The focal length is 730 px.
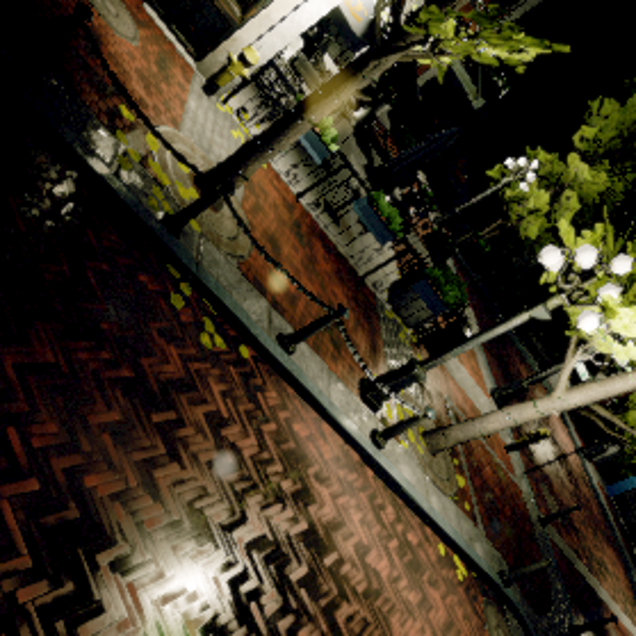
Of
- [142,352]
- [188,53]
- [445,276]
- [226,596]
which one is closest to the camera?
[226,596]

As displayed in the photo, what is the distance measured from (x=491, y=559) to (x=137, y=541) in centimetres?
792

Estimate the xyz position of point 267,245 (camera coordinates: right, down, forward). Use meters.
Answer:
(-0.71, -0.96, 9.96)

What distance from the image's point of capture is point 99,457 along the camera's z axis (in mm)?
5026

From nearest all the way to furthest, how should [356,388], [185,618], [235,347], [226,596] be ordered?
[185,618]
[226,596]
[235,347]
[356,388]

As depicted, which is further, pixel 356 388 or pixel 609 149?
pixel 609 149

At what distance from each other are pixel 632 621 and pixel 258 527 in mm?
18005

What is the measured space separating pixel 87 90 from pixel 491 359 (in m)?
16.9

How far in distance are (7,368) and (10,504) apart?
3.23 ft

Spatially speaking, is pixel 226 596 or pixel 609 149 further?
pixel 609 149

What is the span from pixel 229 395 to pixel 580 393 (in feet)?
18.5

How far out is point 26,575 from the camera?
13.0ft

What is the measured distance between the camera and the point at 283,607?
239 inches

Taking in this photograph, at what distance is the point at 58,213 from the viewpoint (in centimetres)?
616

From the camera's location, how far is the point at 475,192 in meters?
34.1

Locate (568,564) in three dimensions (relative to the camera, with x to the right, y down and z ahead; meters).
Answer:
(5.67, 5.68, 16.93)

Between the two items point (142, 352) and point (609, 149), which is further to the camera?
point (609, 149)

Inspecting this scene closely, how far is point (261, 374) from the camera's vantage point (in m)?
8.00

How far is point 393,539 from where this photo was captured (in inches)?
349

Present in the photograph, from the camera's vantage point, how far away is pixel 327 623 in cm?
655

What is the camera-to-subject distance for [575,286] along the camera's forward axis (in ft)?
30.4

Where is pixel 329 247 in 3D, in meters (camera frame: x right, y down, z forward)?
(0.15, -1.17, 12.59)

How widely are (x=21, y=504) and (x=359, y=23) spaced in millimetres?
11008
